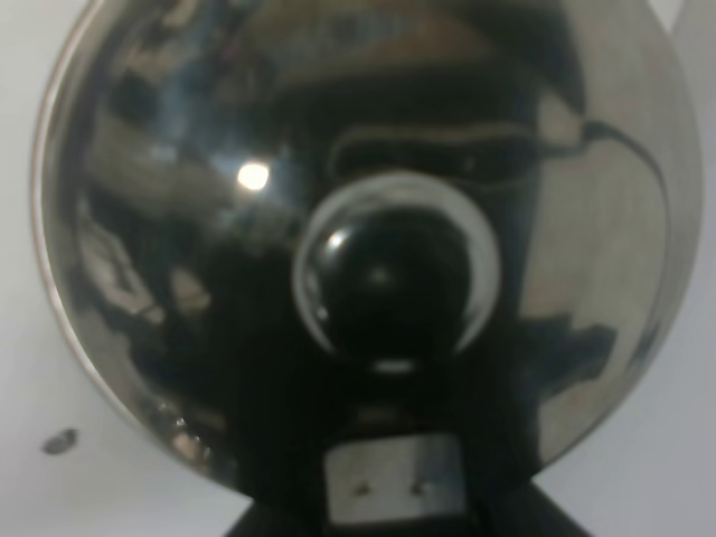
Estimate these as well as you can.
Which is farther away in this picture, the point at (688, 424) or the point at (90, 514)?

point at (688, 424)

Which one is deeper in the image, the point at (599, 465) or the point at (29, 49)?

point at (599, 465)

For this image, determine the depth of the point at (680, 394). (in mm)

313

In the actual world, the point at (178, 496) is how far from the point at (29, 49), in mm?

171

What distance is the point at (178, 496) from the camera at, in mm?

258

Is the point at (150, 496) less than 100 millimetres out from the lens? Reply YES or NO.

NO

